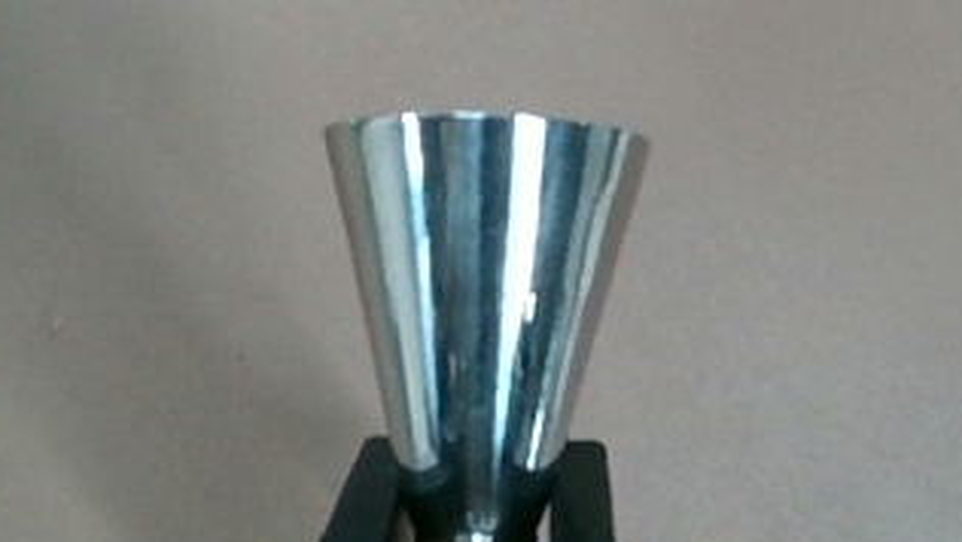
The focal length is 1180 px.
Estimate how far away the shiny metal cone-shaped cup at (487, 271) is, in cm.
13.6
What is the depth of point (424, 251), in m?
0.133
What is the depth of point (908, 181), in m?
0.398
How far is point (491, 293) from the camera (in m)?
0.131
